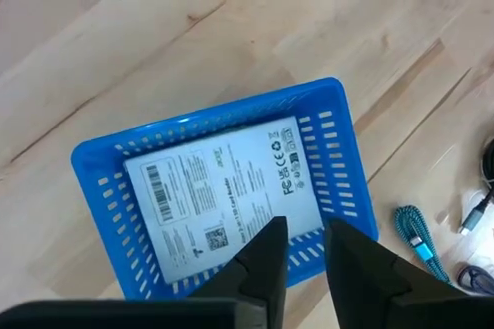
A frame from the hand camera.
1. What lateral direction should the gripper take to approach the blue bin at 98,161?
Left.
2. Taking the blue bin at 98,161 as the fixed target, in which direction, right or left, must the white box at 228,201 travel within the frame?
Left.
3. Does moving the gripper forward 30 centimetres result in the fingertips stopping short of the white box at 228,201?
No.
